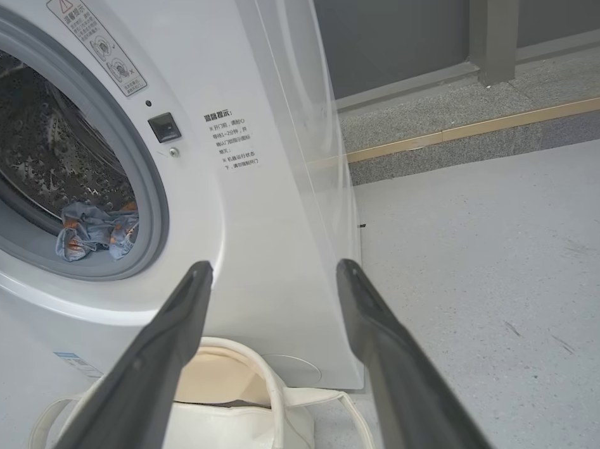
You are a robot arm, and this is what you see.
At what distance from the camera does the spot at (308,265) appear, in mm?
The spot at (308,265) sits about 336 millimetres away.

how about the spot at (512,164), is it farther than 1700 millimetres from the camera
No.

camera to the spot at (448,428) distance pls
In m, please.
Estimated at 0.060 metres.

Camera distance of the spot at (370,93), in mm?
The camera is 1186 millimetres from the spot at (370,93).

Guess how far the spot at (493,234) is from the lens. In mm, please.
That's 733 millimetres.

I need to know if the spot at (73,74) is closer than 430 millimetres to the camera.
Yes.

